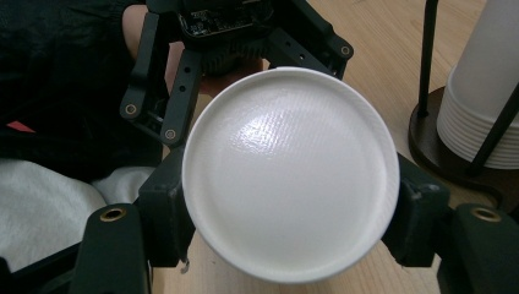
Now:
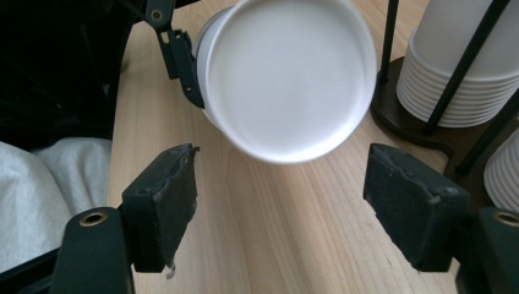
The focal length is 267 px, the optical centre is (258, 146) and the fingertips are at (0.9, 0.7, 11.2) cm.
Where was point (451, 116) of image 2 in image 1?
[498, 159]
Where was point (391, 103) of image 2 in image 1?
[430, 139]
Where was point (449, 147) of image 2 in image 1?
[499, 191]
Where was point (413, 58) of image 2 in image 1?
[452, 99]
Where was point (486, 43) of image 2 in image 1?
out of view
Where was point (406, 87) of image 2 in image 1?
[447, 126]
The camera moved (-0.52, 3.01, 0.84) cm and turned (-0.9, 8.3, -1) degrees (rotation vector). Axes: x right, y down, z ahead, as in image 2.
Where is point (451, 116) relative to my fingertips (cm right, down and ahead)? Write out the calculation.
In image 1: (498, 159)
Lens distortion: small
Without the rotation = (498, 159) rotated by (0.9, -8.3, 1) degrees = (435, 157)
Parallax in y = 157 - 116 = 41 px
Pixels from centre = 157 - 146 = 11 px
Depth = (focal length × move down - pixels from centre × move ahead) / parallax = (267 × 3.01 - 11 × 0.84) / 41 = (803.67 - 9.24) / 41 = 794.43 / 41 = 19.4 cm
Right of the camera = (x - centre x) × depth / focal length = (451 - 258) × 19.4 / 267 = 14.0 cm
Down from the camera = (y - centre y) × depth / focal length = (116 - 146) × 19.4 / 267 = -2.2 cm
Offset = (right, down, depth) - fingertips = (14.0, -2.2, 19.4) - (0.9, 0.7, 11.2) = (13.1, -2.9, 8.2) cm
Between the fingers? no
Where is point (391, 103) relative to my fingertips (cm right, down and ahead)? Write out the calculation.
In image 1: (430, 139)
Lens distortion: small
Without the rotation = (430, 139) rotated by (0.9, -8.3, 1) degrees = (380, 138)
Parallax in y = 138 - 103 = 35 px
Pixels from centre = 138 - 146 = -8 px
Depth = (focal length × move down - pixels from centre × move ahead) / parallax = (267 × 3.01 - (-8) × 0.84) / 35 = (803.67 - (-6.72)) / 35 = 810.39 / 35 = 23.2 cm
Right of the camera = (x - centre x) × depth / focal length = (391 - 258) × 23.2 / 267 = 11.6 cm
Down from the camera = (y - centre y) × depth / focal length = (103 - 146) × 23.2 / 267 = -3.7 cm
Offset = (right, down, depth) - fingertips = (11.6, -3.7, 23.2) - (0.9, 0.7, 11.2) = (10.7, -4.4, 12.0) cm
Between the fingers? no
